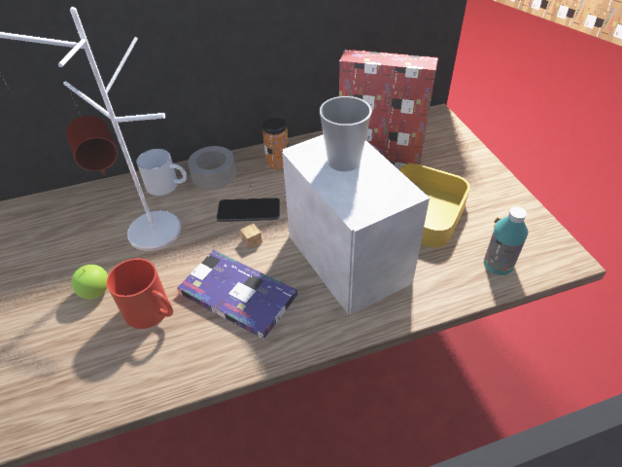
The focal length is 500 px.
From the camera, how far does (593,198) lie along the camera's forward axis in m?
2.17

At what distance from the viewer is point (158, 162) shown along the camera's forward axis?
1257mm

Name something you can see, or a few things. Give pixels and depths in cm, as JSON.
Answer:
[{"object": "bottle", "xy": [506, 242], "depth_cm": 96.6}, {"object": "box", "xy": [392, 99], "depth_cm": 110.4}, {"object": "cube", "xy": [251, 235], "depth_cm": 108.4}, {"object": "mug", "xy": [141, 304], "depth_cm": 91.6}]

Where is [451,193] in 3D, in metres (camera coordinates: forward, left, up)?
(1.206, -0.340, 0.098)

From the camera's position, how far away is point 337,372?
163.6 cm

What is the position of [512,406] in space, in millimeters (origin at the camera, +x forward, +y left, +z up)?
(1541, -624, -534)

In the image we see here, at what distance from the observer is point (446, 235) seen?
1.07 m

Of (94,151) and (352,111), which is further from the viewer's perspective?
(94,151)

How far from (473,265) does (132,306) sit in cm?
69.1

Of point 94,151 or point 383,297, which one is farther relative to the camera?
point 94,151

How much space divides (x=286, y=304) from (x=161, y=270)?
0.958ft

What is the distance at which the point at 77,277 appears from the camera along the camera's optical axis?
981mm

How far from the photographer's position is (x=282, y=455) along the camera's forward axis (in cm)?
145.7

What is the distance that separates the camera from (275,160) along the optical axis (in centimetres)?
126.1

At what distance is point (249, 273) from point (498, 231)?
50.4 cm

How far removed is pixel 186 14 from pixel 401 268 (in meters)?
0.71

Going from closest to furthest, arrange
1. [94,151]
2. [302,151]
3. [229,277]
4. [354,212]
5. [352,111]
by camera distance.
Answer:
[354,212], [352,111], [302,151], [229,277], [94,151]

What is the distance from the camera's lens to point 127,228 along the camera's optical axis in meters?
1.16
